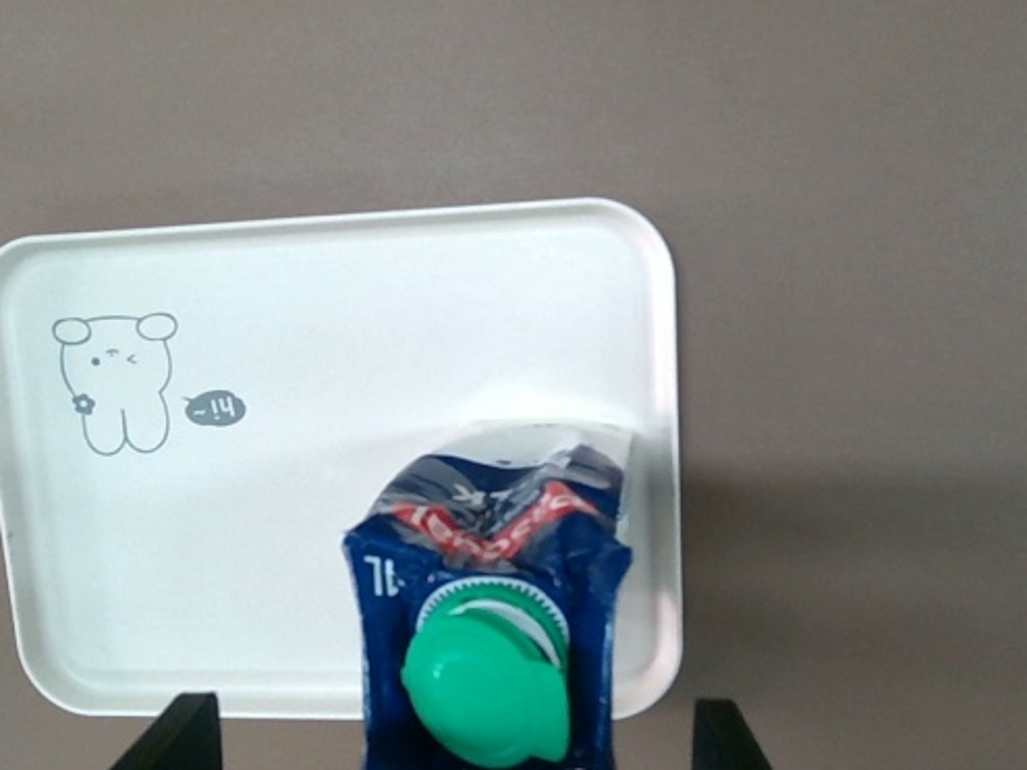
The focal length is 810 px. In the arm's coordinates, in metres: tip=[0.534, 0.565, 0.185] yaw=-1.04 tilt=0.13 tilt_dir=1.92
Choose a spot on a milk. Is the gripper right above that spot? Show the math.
Milk: at (488, 683)
Spot straight below the gripper: (469, 707)
Offset right in the image ~ 0.004 m
Offset up in the image ~ 0.006 m
Image right, in the arm's axes = (cos(yaw), sin(yaw)) = (cos(-1.04), sin(-1.04)) = (0.506, -0.862)
Image up, in the arm's axes = (-sin(yaw), cos(yaw)) = (0.862, 0.506)
Move = offset right * image right + offset up * image up = 0.004 * (0.506, -0.862) + 0.006 * (0.862, 0.506) = (0.007, 0.000) m
Goal = tip + move = (0.534, 0.565) + (0.007, 0.000) = (0.541, 0.565) m
Distance to move = sqrt(0.007**2 + 0.000**2) = 0.007 m
Lined up (within 0.02 m)? 0.007 < 0.02, so yes
